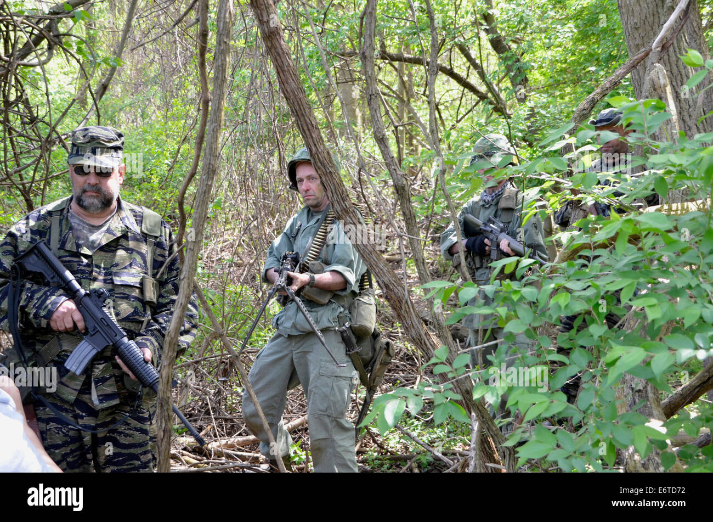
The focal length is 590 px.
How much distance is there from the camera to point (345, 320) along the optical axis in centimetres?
365

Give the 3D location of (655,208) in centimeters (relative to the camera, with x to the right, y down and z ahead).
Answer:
(112, -20, 220)

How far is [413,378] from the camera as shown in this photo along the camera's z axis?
18.0ft

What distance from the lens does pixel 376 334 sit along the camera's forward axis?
12.7ft

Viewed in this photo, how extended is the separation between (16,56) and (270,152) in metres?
1.82

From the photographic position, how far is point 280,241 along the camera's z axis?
13.0 feet

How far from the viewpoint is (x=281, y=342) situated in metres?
3.72

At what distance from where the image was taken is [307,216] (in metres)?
3.93

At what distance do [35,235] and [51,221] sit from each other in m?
0.11

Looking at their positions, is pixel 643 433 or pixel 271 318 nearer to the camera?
pixel 643 433

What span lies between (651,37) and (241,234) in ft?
12.4

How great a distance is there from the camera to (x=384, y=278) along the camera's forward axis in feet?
8.48

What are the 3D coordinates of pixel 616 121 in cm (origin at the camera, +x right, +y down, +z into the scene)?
(179, -96, 402)

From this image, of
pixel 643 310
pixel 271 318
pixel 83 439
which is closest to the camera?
pixel 643 310

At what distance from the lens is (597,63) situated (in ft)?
23.9

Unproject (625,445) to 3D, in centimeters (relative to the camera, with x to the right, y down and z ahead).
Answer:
(63, 43, 138)

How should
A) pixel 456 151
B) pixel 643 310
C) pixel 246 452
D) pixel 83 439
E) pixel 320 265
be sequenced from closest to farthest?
pixel 643 310 → pixel 83 439 → pixel 320 265 → pixel 246 452 → pixel 456 151

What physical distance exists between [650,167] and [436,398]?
0.93m

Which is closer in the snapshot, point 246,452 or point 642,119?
point 642,119

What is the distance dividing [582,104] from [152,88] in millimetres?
5641

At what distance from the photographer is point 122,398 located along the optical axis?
2986 millimetres

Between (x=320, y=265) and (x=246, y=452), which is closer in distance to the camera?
(x=320, y=265)

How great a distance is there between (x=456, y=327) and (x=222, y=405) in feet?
9.11
